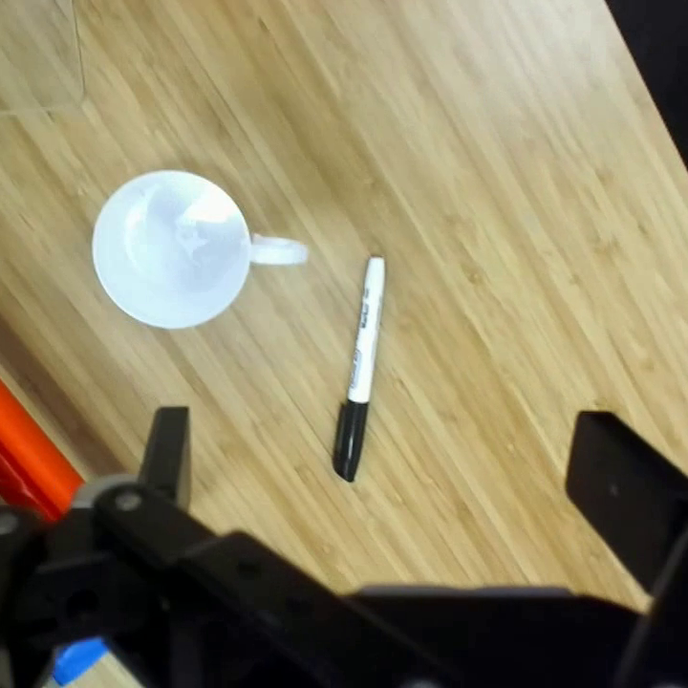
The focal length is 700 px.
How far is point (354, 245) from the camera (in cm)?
40.5
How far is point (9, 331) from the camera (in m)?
0.413
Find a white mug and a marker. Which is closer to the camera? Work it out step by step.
White mug: pixel (175, 247), depth ≈ 32.6 cm
Marker: pixel (350, 436), depth ≈ 42.6 cm
Comparison: 32.6 < 42.6
Answer: white mug
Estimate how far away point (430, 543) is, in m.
0.455
